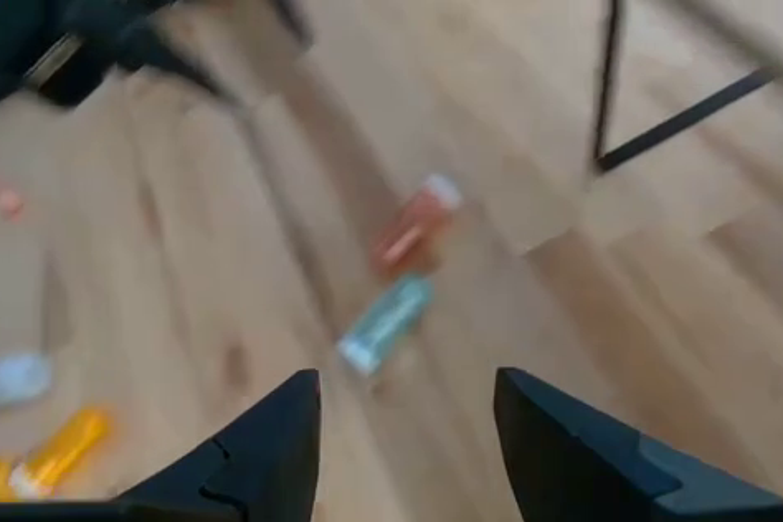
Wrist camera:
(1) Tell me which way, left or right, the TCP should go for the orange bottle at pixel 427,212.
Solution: right
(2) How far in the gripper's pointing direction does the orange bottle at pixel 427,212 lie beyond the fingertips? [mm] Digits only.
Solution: 263
